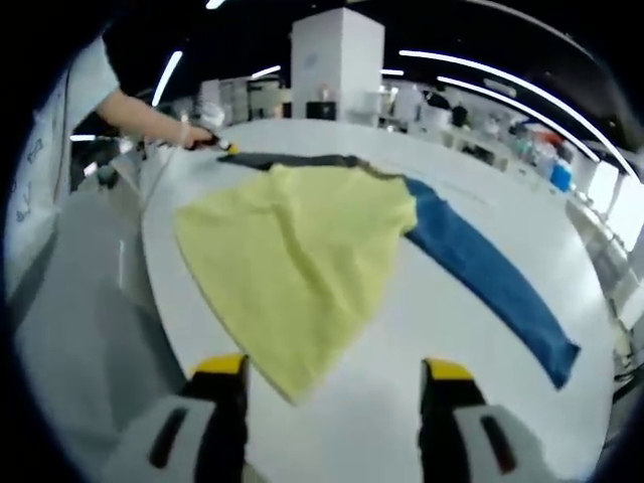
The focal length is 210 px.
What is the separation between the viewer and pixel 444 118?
1769 mm

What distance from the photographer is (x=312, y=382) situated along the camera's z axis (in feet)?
0.448

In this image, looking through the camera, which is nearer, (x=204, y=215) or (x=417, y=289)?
(x=417, y=289)

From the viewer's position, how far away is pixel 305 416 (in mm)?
118

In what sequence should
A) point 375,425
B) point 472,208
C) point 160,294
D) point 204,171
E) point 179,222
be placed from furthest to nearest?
point 204,171 → point 472,208 → point 179,222 → point 160,294 → point 375,425

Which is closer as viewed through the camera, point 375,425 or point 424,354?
point 375,425

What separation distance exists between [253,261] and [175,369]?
5.76 inches

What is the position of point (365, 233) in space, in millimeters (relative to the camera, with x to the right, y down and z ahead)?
(43, -32, 258)

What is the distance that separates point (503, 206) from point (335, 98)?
8.928 feet

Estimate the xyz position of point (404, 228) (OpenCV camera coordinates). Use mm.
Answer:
(99, -42, 273)

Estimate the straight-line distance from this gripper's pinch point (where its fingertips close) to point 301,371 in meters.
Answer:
0.047

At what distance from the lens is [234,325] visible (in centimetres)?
16.8

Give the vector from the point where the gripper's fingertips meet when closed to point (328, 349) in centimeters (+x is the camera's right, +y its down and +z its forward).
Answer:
(-1.4, 1.6, 2.8)

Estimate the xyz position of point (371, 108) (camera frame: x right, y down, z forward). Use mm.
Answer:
(508, -1915, 2119)

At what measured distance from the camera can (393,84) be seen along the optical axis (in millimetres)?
3833

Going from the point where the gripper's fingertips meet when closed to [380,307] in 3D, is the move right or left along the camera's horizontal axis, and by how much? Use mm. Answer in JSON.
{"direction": "right", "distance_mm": 34}

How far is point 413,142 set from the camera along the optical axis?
2.657ft

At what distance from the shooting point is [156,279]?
7.90 inches

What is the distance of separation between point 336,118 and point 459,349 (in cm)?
297.7

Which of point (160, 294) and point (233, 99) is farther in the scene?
point (233, 99)

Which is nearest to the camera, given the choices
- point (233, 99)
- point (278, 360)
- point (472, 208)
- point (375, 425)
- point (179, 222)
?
point (375, 425)

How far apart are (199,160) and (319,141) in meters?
0.451

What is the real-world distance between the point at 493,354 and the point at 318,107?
9.578 feet

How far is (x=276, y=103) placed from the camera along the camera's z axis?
4.194 m

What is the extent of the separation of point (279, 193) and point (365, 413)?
327 mm

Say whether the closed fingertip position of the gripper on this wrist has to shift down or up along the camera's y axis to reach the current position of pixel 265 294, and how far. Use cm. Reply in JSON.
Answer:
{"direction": "up", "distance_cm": 2.2}

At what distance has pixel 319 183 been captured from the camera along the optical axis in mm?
374
